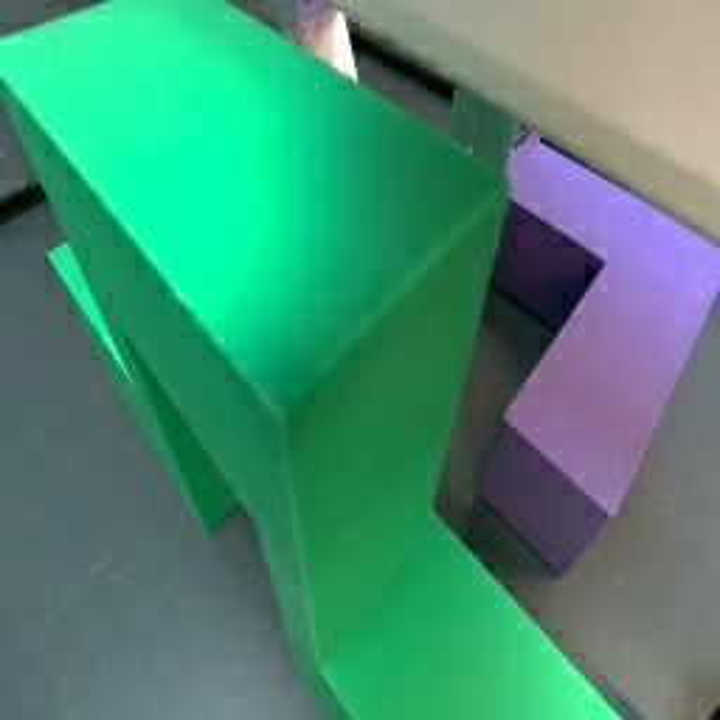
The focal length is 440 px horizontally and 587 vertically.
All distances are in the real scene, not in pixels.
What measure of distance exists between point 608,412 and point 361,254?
10.4 centimetres

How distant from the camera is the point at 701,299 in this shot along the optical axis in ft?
0.447

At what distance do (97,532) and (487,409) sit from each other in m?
0.127

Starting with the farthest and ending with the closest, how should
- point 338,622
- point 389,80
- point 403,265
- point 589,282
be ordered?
point 389,80 → point 589,282 → point 338,622 → point 403,265

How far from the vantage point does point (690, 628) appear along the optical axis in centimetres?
11.8

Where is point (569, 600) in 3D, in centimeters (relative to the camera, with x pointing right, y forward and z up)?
(6.1, 12.1, -4.9)

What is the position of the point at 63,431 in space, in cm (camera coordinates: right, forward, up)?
(-9.5, 14.4, -1.7)

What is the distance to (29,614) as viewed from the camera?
4.61 inches

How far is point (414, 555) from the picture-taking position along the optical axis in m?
0.081

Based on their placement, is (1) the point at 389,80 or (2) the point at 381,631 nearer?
(2) the point at 381,631

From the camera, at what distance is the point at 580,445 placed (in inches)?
4.34

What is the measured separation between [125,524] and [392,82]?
0.761 ft

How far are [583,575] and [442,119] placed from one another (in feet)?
0.630

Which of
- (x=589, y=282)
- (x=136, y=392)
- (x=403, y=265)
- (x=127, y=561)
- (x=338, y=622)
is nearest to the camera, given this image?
(x=403, y=265)

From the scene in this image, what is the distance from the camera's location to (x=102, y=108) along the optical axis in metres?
0.050

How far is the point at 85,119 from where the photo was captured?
49 mm

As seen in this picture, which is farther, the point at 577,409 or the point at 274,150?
the point at 577,409

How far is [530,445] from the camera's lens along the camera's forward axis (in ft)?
0.367

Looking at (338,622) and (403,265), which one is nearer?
(403,265)

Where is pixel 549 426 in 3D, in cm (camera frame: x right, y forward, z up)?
(5.1, 11.3, -1.2)

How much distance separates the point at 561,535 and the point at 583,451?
2.0cm

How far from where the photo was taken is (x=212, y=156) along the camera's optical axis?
4.5 centimetres

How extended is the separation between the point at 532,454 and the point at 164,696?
10.3cm
